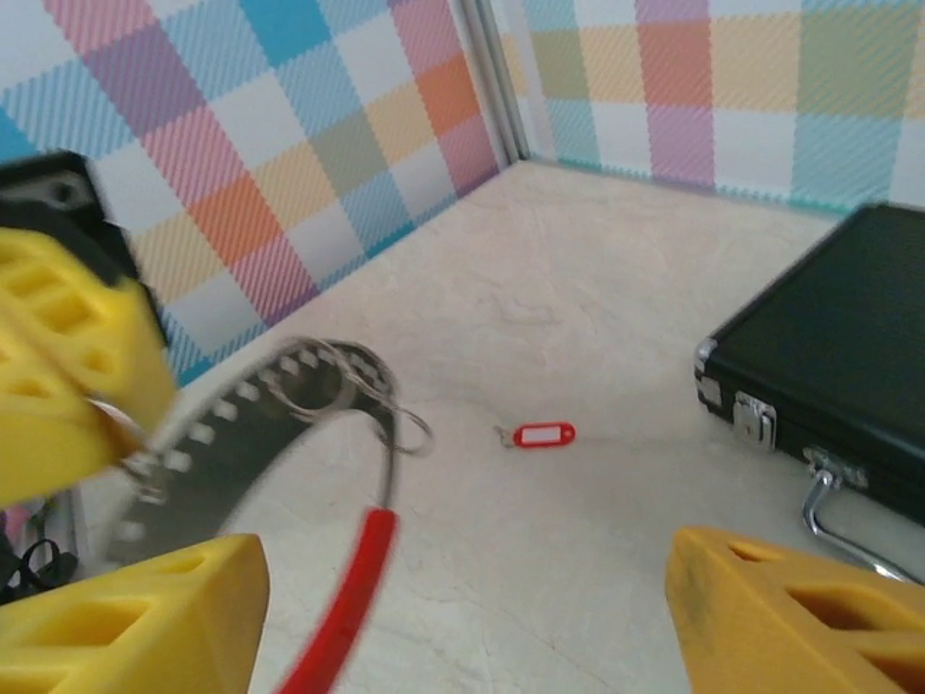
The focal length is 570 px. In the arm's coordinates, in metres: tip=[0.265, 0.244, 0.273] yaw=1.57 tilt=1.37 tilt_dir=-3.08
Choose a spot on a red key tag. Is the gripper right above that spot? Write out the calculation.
Red key tag: pixel (544, 433)
Where the gripper would land: below the picture
Error right in the picture: about -0.009 m
Error up in the picture: about 0.259 m
Picture right, in the arm's axes = (cos(yaw), sin(yaw)) = (cos(1.57), sin(1.57)) = (0.001, 1.000)
Picture up, in the arm's axes = (-sin(yaw), cos(yaw)) = (-1.000, 0.001)
Move = error right * picture right + error up * picture up = -0.009 * (0.001, 1.000) + 0.259 * (-1.000, 0.001) = (-0.259, -0.009) m
Target = tip + move = (0.265, 0.244) + (-0.259, -0.009) = (0.006, 0.235) m
Length of the move = sqrt((-0.259)^2 + (-0.009)^2) = 0.259 m
Lined up (within 0.02 m)? 0.259 >= 0.02, so no
